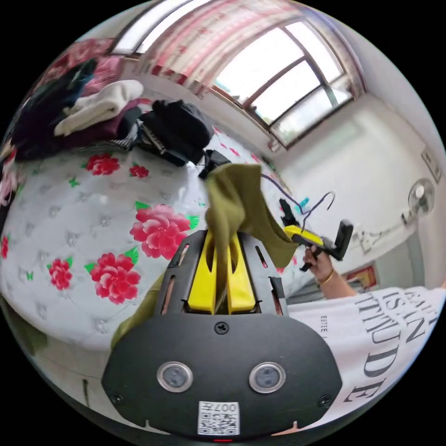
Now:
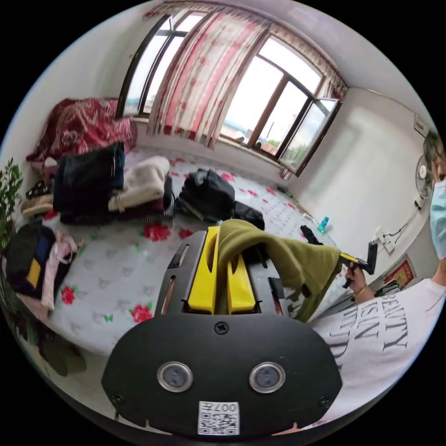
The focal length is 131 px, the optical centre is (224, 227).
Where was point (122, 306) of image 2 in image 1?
[42, 259]
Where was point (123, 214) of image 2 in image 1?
[69, 140]
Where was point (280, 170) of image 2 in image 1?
[270, 140]
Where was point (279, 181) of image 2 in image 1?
[265, 152]
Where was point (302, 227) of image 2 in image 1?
[281, 200]
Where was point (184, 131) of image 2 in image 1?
[174, 74]
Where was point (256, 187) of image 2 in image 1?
[240, 149]
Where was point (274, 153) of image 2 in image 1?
[268, 122]
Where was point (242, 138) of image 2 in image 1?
[238, 96]
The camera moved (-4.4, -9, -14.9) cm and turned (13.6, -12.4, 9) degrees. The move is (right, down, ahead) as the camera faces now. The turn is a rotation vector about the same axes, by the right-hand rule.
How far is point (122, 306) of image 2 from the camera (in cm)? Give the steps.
Match in image 1: (42, 259)
Lens distortion: too large to triangulate
Estimated depth: about 29.8 cm
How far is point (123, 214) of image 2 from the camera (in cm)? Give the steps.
Match in image 1: (69, 140)
Lens distortion: too large to triangulate
Estimated depth: about 47.3 cm
